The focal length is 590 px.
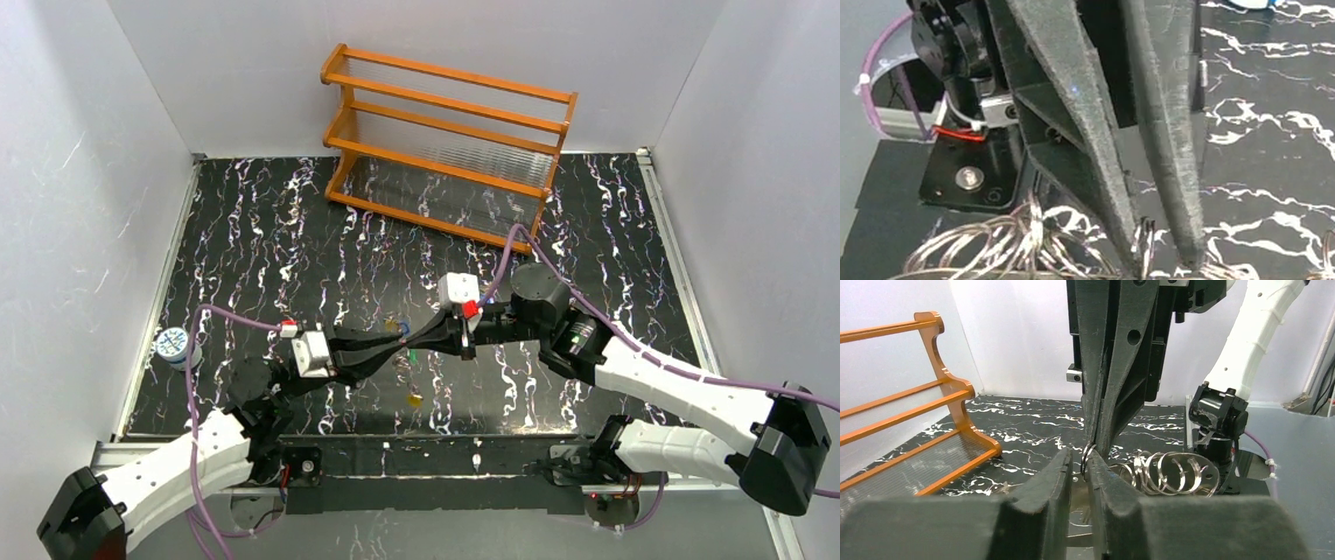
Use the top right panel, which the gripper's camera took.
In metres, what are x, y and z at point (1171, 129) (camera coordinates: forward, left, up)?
(0.147, -0.021, 0.003)

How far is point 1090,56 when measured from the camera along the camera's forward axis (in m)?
0.157

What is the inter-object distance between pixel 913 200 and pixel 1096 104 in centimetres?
32.8

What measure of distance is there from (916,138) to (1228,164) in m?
0.248

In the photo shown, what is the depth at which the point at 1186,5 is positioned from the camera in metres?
0.157

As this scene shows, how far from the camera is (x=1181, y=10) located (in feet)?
0.514

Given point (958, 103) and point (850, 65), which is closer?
point (958, 103)

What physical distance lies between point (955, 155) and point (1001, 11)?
299mm

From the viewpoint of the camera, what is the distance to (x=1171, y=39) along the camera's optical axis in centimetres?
15.4

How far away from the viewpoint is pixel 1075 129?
0.546 ft

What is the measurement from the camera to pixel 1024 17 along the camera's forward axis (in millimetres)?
155

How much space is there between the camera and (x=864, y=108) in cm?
50.5

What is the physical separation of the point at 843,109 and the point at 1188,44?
1.360 feet

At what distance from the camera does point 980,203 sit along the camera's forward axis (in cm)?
44.1

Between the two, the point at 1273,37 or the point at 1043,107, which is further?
the point at 1273,37

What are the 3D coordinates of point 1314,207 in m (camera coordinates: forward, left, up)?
(0.438, -0.177, -0.052)

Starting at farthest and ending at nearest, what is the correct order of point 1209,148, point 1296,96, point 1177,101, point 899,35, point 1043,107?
point 899,35
point 1296,96
point 1209,148
point 1043,107
point 1177,101

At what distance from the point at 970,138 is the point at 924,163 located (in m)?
0.039

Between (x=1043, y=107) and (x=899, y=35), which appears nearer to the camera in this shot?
(x=1043, y=107)

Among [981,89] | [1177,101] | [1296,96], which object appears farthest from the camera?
[1296,96]

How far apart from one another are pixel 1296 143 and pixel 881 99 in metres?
0.344

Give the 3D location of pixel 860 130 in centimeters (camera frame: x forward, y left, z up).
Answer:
(49.3, 17.5, 0.5)

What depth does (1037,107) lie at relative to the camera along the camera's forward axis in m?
0.184
